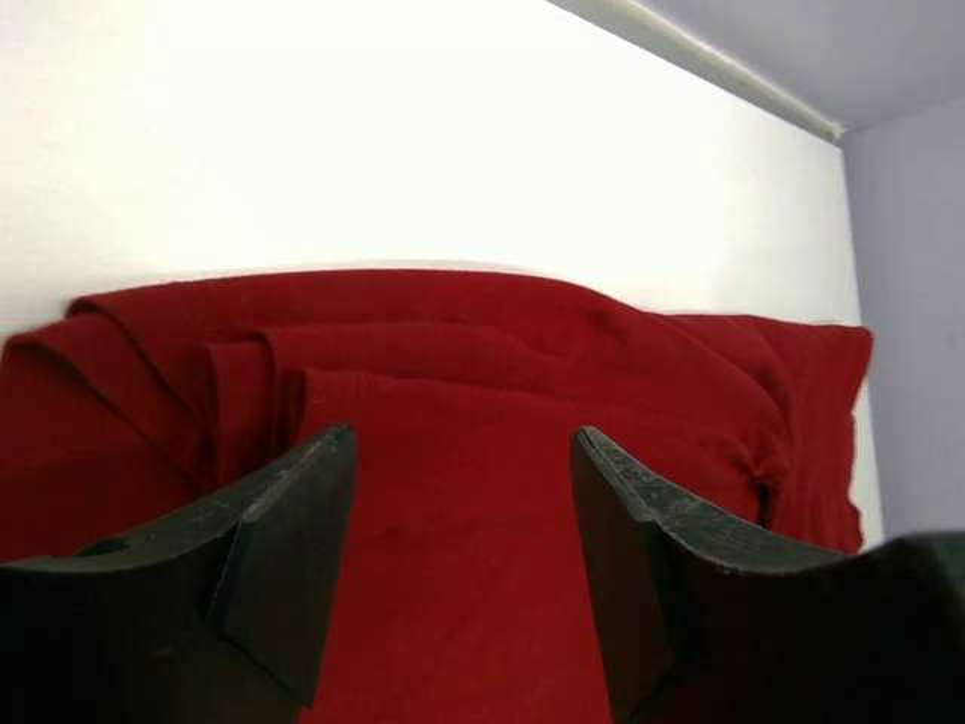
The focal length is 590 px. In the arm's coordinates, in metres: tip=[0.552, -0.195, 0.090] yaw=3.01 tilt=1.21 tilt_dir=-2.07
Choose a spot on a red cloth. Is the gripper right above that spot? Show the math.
Red cloth: pixel (162, 392)
Where the gripper would land: (363, 442)
Gap right in the image ≈ -0.055 m
Gap up in the image ≈ 0.011 m
Image right, in the arm's axes = (cos(yaw), sin(yaw)) = (cos(3.01), sin(3.01)) = (-0.991, 0.131)
Image up, in the arm's axes = (-sin(yaw), cos(yaw)) = (-0.131, -0.991)
Move = gap right × image right + gap up × image up = -0.055 × (-0.991, 0.131) + 0.011 × (-0.131, -0.991) = (0.053, -0.018) m
Goal = tip + move = (0.552, -0.195) + (0.053, -0.018) = (0.605, -0.213) m
Length of the move = √(0.053² + (-0.018)²) = 0.056 m
Lined up (within 0.02 m)? 0.056 ≥ 0.02, so no
